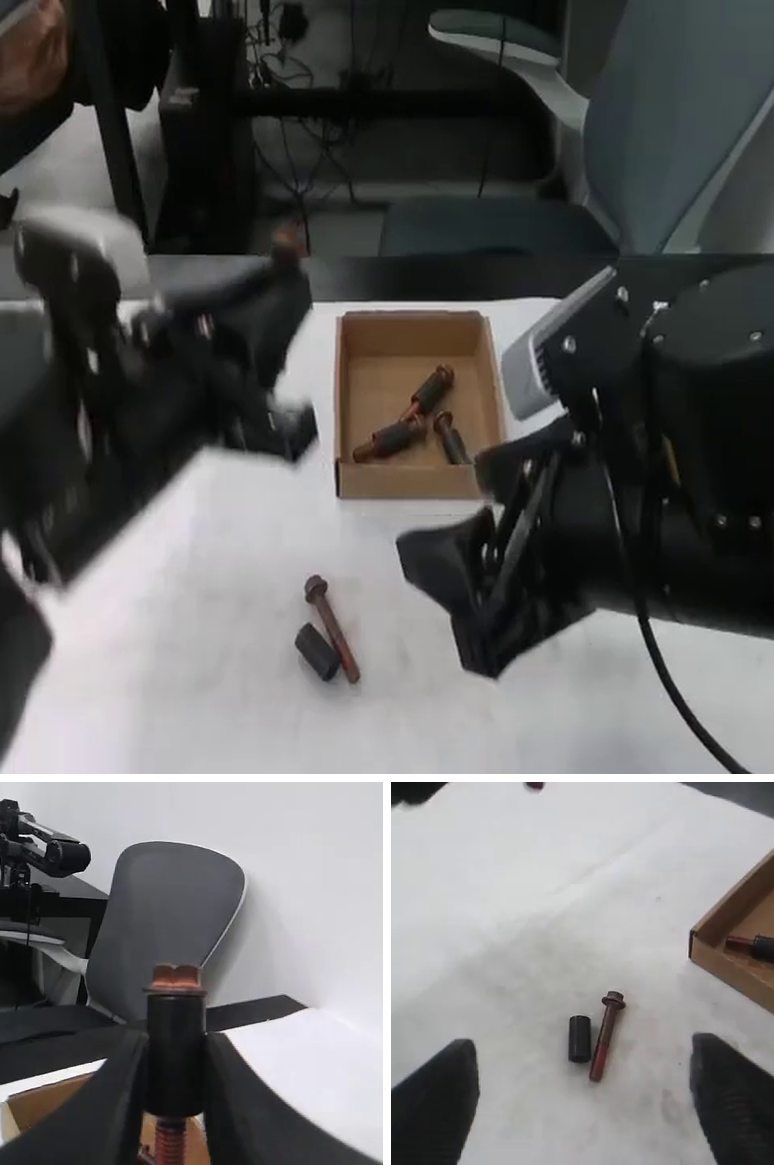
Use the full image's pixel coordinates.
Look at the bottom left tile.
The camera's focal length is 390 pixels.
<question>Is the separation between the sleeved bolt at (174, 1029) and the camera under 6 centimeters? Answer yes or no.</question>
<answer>No</answer>
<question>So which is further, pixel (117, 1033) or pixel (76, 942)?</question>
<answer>Pixel (76, 942)</answer>
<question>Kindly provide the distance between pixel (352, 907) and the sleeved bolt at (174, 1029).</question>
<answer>About 70.2 centimeters</answer>
